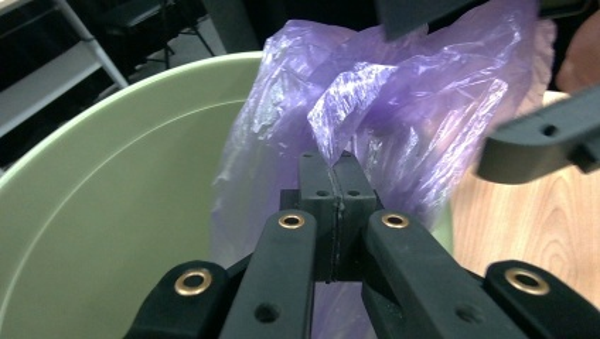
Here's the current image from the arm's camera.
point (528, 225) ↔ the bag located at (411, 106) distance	249 millimeters
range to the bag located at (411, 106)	120 millimeters
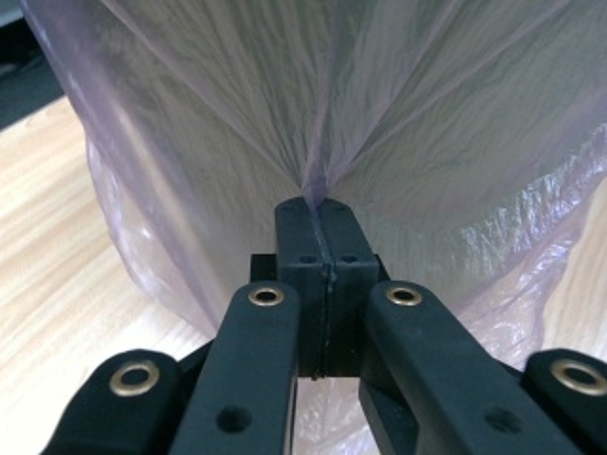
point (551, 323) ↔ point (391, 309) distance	168 millimeters
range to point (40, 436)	174 millimeters
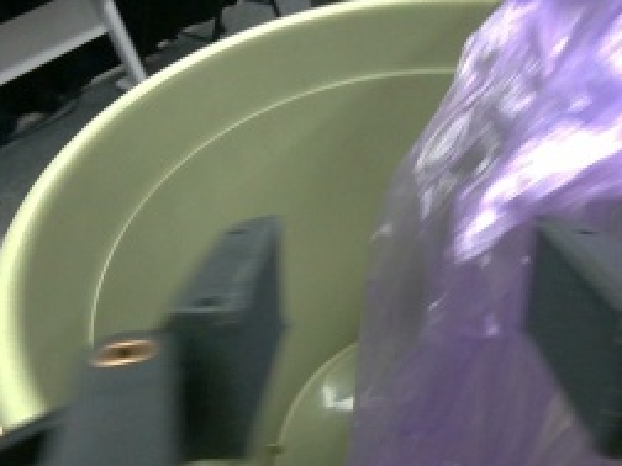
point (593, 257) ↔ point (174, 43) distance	2378 millimeters
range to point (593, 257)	82 millimeters
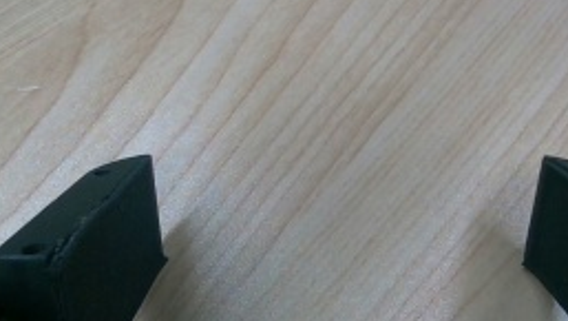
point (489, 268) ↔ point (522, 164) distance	27 millimeters
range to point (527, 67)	122 millimeters
